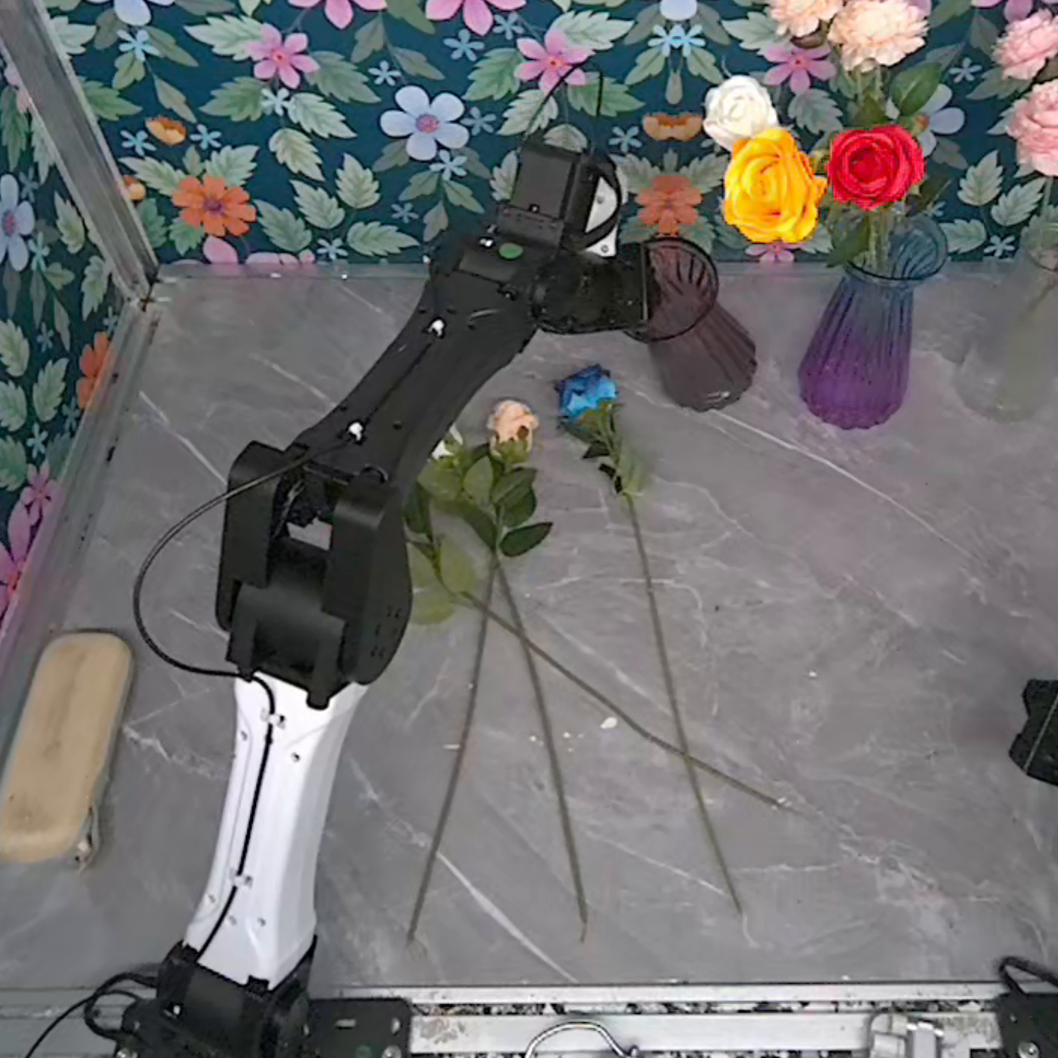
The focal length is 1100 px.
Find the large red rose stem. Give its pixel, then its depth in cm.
(876, 168), 69.4 cm
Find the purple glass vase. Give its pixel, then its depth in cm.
(858, 360), 102.0 cm
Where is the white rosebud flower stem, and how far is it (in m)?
(736, 106), 0.745 m
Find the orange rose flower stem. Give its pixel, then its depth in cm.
(772, 190), 70.0 cm
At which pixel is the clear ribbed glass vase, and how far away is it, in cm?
(1036, 333), 102.7 cm
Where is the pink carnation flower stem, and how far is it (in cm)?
(1057, 115), 87.4 cm
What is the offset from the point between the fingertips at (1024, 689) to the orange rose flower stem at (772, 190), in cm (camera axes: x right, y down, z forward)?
-20.6, -35.2, -12.4
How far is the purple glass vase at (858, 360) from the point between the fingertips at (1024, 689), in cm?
32.6
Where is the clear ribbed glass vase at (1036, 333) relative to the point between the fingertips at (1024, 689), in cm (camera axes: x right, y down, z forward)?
8.7, -27.3, 20.3
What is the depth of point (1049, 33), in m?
0.91
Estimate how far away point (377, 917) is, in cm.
81.8
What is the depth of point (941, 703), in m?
0.92
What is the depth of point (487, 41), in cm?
104.3
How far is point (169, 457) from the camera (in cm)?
108.8
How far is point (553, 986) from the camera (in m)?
0.78
